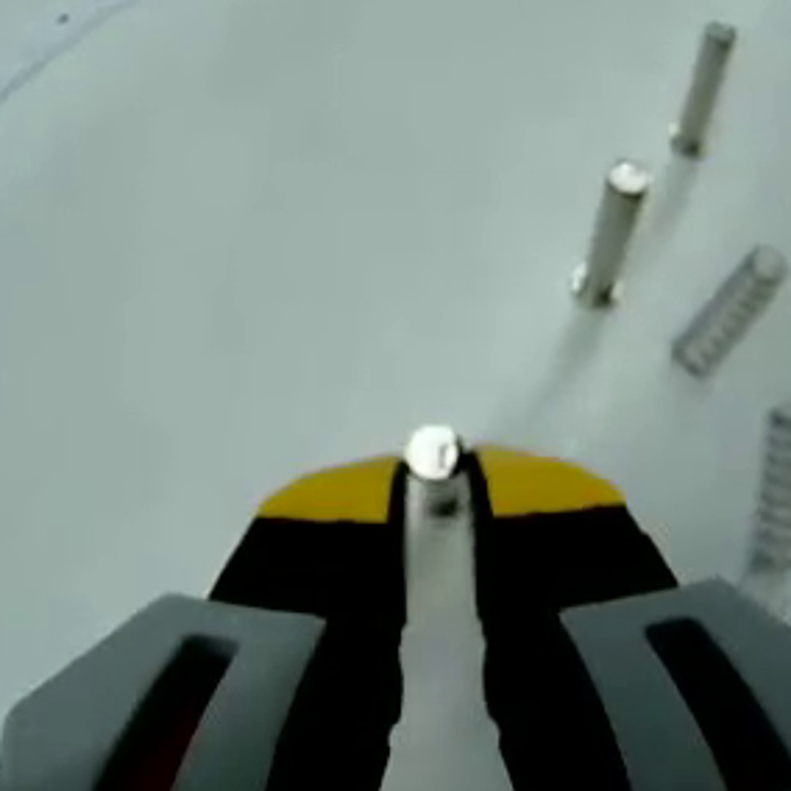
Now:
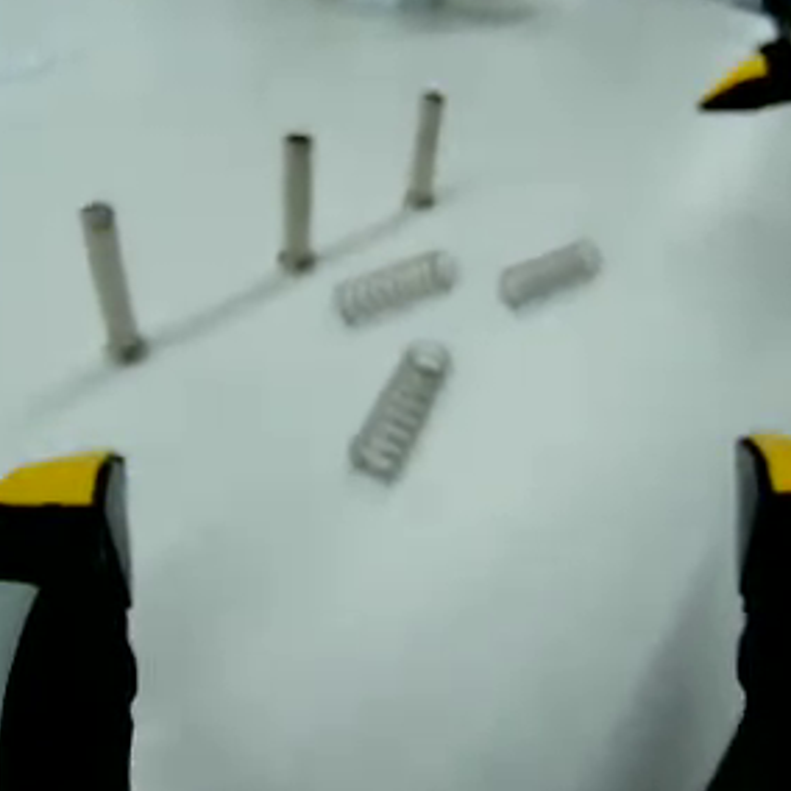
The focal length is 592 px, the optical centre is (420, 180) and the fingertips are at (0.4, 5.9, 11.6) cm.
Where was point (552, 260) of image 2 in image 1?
out of view
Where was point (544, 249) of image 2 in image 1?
out of view
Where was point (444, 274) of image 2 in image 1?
[767, 275]
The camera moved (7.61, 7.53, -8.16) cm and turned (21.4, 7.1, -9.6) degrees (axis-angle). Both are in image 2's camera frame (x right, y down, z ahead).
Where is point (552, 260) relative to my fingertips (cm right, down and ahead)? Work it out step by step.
Match in image 1: out of view, so can't triangulate
Estimated depth ≈ 25.0 cm
Right of the camera ≈ 5.7 cm
Down from the camera ≈ 3.5 cm
Offset = (right, down, depth) - fingertips = (5.7, 3.5, 25.0) - (0.4, 5.9, 11.6) = (5.3, -2.4, 13.4) cm
Would closing now pinch that exact spot? no
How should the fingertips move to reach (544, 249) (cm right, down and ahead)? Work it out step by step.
Match in image 1: out of view, so can't triangulate
Estimated depth ≈ 28.1 cm
Right of the camera = (x - centre x) * depth / focal length = (544 - 420) * 28.1 / 592 = 5.9 cm
Down from the camera = (y - centre y) * depth / focal length = (249 - 180) * 28.1 / 592 = 3.3 cm
Offset = (right, down, depth) - fingertips = (5.9, 3.3, 28.1) - (0.4, 5.9, 11.6) = (5.5, -2.6, 16.5) cm
Would closing now pinch that exact spot? no
